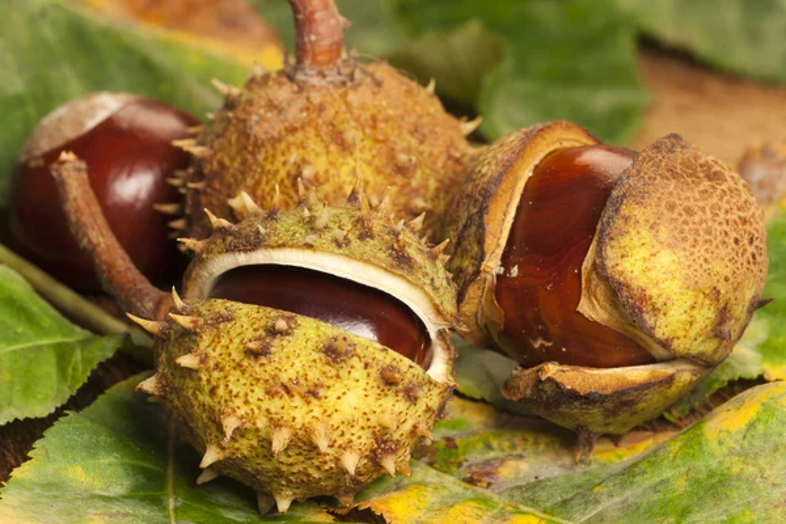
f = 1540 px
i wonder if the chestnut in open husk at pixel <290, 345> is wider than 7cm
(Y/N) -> N.
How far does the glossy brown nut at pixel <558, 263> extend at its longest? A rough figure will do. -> About 3cm.
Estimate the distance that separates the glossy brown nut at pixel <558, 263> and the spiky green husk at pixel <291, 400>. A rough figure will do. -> About 5cm.
